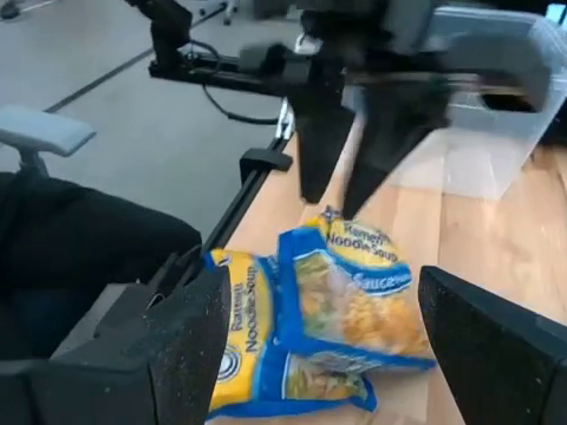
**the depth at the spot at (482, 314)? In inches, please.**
3.0

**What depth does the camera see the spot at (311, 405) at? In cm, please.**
24.2

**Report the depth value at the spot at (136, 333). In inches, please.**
2.6

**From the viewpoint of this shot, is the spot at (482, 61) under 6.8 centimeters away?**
No.

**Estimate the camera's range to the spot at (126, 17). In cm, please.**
345.7

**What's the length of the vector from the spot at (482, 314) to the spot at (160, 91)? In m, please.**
2.549

